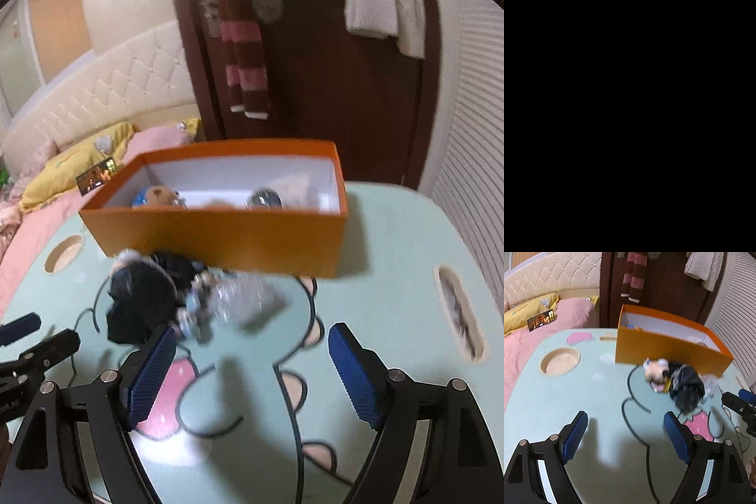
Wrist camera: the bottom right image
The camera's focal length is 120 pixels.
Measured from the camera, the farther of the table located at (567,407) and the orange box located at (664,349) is the orange box.
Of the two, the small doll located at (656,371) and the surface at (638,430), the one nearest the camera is the surface at (638,430).
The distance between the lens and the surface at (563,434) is 6.9 centimeters.
